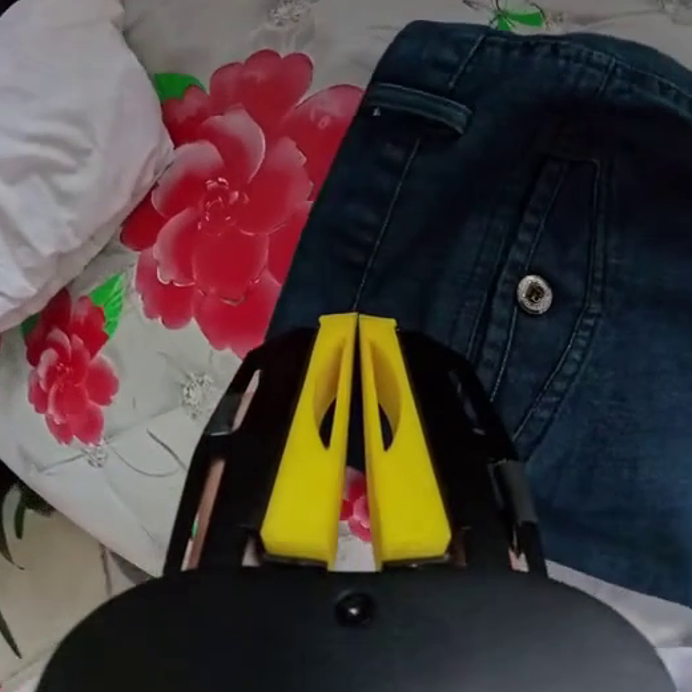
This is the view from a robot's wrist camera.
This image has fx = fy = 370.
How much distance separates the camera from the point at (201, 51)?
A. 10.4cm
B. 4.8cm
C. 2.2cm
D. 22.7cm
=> D
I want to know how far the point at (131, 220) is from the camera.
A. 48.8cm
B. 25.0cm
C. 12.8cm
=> B
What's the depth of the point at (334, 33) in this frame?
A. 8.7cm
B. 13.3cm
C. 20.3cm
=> C
